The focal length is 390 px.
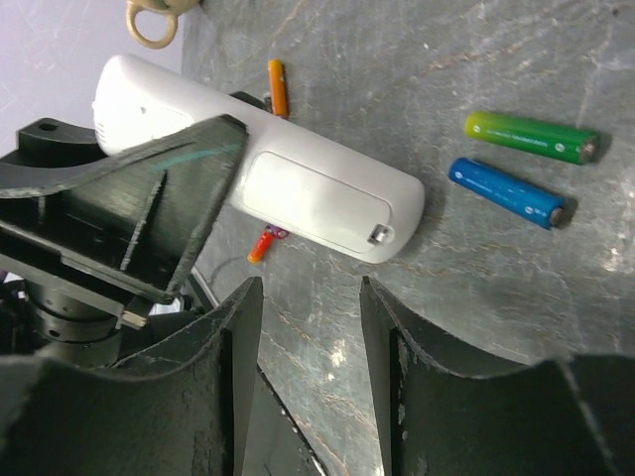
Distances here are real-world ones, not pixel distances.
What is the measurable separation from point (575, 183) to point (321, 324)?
0.17 metres

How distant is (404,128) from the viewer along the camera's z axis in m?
0.18

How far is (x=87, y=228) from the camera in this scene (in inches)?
6.57

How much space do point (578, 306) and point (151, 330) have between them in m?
0.35

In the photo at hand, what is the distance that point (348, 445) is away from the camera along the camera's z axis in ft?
0.75

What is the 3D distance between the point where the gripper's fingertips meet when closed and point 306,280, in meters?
0.12

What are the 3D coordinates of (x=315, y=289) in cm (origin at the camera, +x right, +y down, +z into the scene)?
(0.0, 3.3, 25.4)

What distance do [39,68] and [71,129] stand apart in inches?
17.58

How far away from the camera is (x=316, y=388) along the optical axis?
0.26 m

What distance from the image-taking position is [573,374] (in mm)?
34

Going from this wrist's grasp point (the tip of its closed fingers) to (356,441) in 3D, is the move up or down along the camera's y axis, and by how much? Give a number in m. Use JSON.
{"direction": "down", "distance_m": 0.098}

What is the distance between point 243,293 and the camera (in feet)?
0.41

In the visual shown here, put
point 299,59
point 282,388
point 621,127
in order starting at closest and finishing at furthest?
point 621,127 < point 299,59 < point 282,388

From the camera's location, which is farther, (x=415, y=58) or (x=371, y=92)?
(x=371, y=92)

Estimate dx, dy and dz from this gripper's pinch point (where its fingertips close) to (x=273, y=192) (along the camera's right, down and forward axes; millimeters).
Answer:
(-15, -37, 8)

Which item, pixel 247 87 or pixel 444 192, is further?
pixel 247 87

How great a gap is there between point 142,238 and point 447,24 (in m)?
0.16

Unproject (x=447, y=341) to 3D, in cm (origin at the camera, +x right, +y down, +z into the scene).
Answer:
(2.9, 2.3, 8.6)

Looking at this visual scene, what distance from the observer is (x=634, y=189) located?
0.11 metres

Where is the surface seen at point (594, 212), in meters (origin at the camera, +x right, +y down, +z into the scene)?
(0.085, -0.008, 0.117)

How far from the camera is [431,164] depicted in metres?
0.17

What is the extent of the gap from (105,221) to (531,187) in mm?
167

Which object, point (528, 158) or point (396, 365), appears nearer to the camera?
point (396, 365)

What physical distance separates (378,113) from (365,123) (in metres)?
0.01

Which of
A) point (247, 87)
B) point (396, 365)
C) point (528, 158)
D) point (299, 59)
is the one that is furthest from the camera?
point (247, 87)

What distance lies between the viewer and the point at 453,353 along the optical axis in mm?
77

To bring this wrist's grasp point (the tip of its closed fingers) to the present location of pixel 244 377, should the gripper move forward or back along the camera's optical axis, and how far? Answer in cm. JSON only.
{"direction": "back", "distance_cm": 3.9}
